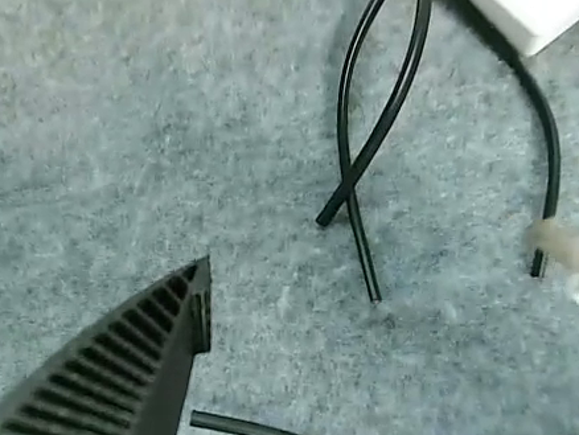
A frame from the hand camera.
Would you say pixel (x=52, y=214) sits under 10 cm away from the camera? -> Nope
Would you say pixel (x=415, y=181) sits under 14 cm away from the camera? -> Nope
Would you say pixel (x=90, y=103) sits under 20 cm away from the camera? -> Nope
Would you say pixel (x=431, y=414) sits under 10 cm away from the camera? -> Nope
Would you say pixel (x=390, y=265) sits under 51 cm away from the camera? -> Yep
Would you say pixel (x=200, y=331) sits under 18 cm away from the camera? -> Yep
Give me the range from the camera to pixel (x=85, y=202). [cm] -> 23.2
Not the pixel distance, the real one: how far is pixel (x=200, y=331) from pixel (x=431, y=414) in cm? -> 11.0
